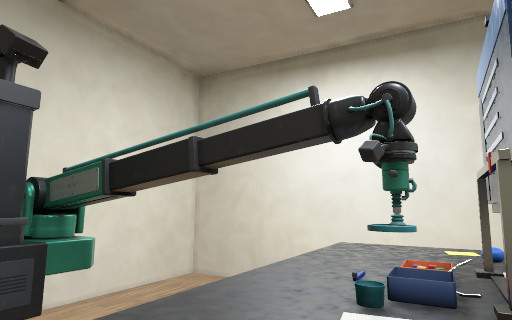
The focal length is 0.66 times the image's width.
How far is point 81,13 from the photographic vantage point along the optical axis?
143.40 inches

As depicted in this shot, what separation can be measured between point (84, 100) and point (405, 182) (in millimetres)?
3770

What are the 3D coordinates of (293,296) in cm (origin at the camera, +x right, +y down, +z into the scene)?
(9.0, 32.6, 81.2)

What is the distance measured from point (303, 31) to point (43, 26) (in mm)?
2708

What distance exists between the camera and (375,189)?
3902 millimetres

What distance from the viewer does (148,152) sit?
2.646 feet

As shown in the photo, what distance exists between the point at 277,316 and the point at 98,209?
350.2cm

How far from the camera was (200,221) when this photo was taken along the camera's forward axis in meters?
5.033

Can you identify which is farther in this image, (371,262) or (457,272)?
(371,262)

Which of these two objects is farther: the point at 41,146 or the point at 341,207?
the point at 341,207

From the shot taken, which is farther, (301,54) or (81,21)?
(301,54)

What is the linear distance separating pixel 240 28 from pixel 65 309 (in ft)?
11.150

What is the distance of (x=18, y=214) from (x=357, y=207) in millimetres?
3647

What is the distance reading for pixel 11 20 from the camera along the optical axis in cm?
303.1

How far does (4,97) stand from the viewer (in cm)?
78.3

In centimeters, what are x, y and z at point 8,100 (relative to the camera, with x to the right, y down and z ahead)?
(-57.6, -13.8, 79.0)

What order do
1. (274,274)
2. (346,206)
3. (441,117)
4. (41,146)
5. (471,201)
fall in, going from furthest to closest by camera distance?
(346,206)
(441,117)
(471,201)
(41,146)
(274,274)

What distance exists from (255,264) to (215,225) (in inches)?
32.43

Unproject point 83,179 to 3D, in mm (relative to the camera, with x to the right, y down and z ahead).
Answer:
(-466, 53, 918)

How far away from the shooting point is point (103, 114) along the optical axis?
12.497 ft

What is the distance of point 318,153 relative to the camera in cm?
428.8

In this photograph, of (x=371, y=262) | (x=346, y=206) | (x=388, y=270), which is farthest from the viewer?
(x=346, y=206)

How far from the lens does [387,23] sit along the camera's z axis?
3786 millimetres
